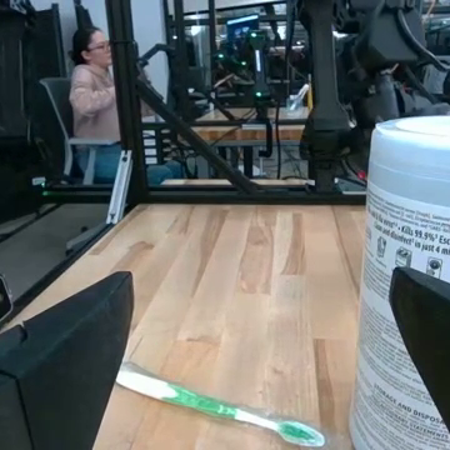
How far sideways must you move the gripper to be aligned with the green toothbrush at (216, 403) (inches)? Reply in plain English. To line the gripper up with the green toothbrush at (216, 403), it needs to move 0.9 in to the left.
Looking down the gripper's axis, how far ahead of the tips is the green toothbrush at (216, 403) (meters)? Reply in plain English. The approach-axis offset between the TCP and the green toothbrush at (216, 403) is 0.149 m.
